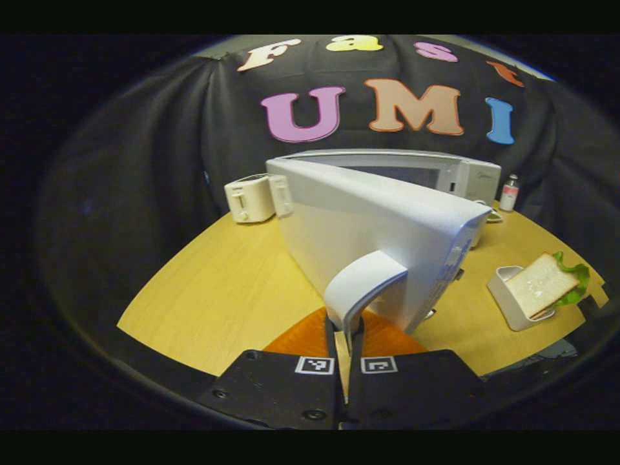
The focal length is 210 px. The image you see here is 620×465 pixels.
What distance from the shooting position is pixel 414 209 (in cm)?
8.4

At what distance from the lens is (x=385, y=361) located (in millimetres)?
67

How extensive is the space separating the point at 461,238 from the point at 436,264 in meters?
0.02

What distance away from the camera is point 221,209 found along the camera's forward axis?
0.89 meters

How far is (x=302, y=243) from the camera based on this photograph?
0.904 ft

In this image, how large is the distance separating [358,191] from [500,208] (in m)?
0.77

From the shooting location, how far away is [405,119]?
540 mm

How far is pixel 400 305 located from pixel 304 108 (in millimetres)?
727

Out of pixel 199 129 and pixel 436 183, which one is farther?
pixel 199 129

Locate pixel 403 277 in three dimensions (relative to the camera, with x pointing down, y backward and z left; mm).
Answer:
(27, -97, -48)

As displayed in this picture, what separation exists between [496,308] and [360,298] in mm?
298

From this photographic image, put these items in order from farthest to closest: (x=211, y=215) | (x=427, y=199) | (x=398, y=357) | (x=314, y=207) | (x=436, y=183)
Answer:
1. (x=211, y=215)
2. (x=436, y=183)
3. (x=314, y=207)
4. (x=427, y=199)
5. (x=398, y=357)

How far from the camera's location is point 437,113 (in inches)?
19.32

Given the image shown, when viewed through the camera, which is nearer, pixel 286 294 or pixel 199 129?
pixel 286 294

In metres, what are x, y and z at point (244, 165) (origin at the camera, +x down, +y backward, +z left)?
(-0.298, -0.757, 0.270)

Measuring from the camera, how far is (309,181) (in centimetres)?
18.0

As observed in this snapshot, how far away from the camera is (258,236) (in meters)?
0.54

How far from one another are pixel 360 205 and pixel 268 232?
0.45 meters

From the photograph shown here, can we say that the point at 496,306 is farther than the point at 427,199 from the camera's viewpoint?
Yes

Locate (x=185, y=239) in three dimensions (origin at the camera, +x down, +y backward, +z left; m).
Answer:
(0.028, -0.739, 0.517)

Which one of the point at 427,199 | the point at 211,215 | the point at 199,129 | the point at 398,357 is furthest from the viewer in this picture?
the point at 211,215

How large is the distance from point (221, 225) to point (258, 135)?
0.39 metres

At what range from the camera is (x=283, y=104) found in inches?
23.45
